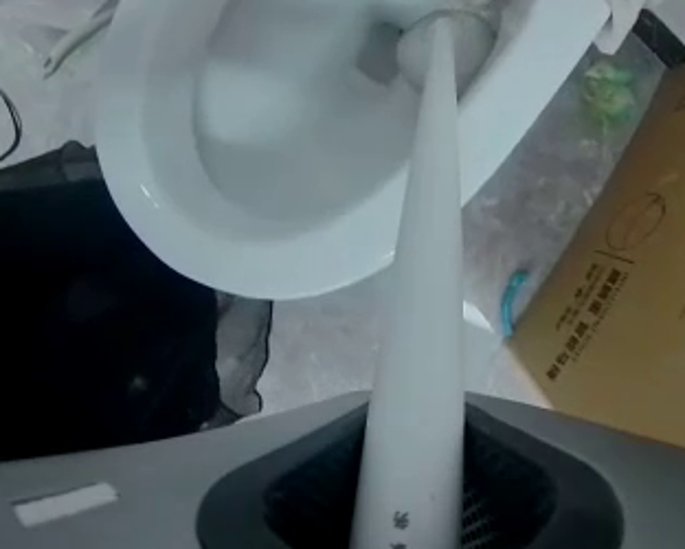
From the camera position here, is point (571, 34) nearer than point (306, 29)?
Yes

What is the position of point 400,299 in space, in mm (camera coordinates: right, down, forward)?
(17, 8, 99)

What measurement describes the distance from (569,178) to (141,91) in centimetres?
74.1

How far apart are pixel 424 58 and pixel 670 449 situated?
336mm

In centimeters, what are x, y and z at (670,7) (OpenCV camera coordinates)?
(63.2, -52.1, 32.4)

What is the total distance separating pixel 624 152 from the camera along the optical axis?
53.2cm

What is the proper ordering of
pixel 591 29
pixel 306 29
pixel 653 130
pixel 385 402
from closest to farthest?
pixel 385 402 → pixel 591 29 → pixel 306 29 → pixel 653 130

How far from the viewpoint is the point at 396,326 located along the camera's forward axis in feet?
0.32

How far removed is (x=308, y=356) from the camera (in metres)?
0.77

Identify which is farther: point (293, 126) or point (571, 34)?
point (293, 126)

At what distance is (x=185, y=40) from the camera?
0.24 m

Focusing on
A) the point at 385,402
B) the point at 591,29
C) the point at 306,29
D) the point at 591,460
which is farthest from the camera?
the point at 306,29

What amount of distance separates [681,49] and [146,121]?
3.196ft

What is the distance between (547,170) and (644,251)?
274mm

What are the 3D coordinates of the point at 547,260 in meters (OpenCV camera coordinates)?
(0.447, -0.021, 0.642)

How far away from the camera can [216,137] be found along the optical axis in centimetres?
34.3

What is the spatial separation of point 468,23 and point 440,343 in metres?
0.33

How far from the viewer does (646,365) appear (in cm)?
32.8

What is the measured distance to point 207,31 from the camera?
0.838 feet

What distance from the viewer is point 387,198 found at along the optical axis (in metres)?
0.23

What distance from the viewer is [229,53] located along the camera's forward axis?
30.9cm

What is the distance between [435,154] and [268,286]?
0.17 meters

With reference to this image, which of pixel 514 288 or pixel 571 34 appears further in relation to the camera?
pixel 514 288
